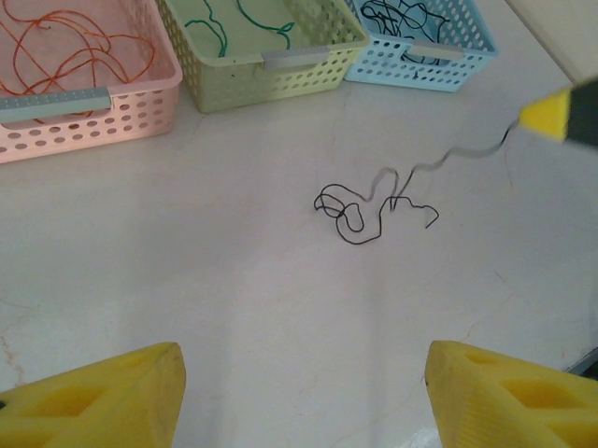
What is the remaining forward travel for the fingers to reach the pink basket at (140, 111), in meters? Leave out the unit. 0.277
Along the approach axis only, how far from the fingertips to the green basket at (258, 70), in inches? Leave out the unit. 13.3
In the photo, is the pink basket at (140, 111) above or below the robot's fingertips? above
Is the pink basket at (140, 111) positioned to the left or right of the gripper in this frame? left
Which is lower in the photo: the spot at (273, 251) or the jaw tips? the jaw tips
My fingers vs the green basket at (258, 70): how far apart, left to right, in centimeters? 4.6 to the left
